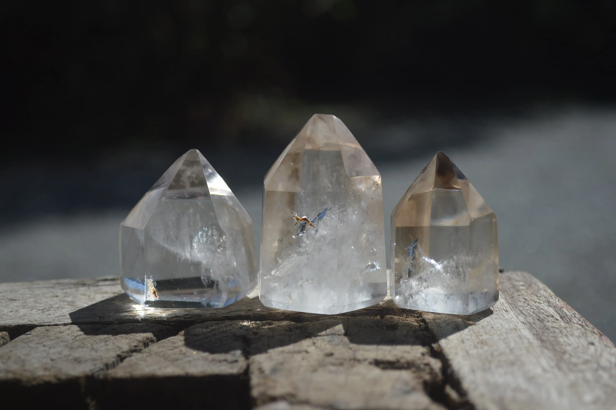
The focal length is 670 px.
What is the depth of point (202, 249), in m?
0.209
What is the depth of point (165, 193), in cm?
21.2
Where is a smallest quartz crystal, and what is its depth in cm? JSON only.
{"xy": [444, 244], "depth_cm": 20.1}
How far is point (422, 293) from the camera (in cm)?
20.2
